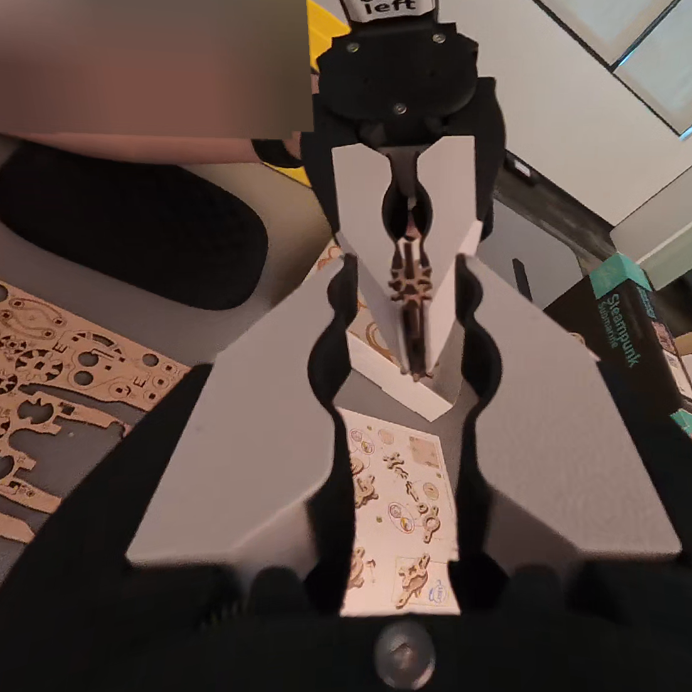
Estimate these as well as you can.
Between the gear at (x=408, y=282) and pixel (x=531, y=43), the more distant from the lens is pixel (x=531, y=43).
The instruction booklet at (x=398, y=496) and the gear at (x=408, y=282) sit about 0.255 metres from each other.
Seen from the camera, the instruction booklet at (x=398, y=496) lies at a depth of 0.391 metres.
The estimated distance from pixel (x=531, y=43) to pixel (x=268, y=390) is 3.135 metres.
